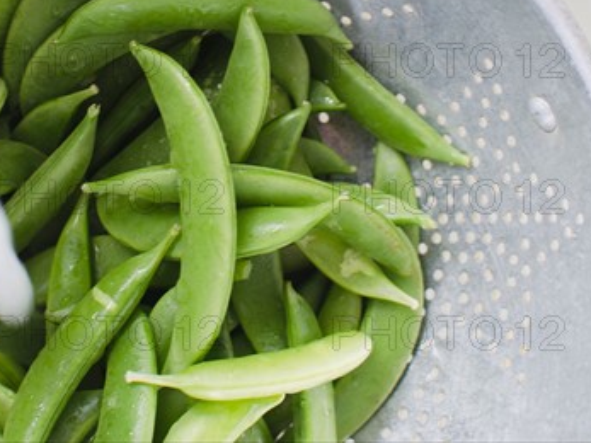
> Estimate the true distance between the point at <91, 295> and the sugar snap pea at <261, 191>. Report lengths in millimeters.
47 mm
> For the log: distance between the point at <516, 159> and the point at <418, 106>? Report lengths in millimeters.
It comes to 32 mm.
> Find the depth of the sugar snap pea at <261, 191>. Report lengths in millimeters.
405 mm, roughly.
> the depth at the point at <418, 106>? Report lengths in millimeters.
I'd estimate 449 mm.
> the camera and the point at <516, 159> less than 720 mm apart? Return a boolean.
true
> 200 mm: is the point at <547, 99> farther than that from the camera? Return a boolean.
true
> Give me the depth of the point at <91, 295>. Report lengths in millimeters.
Depth: 404 mm.
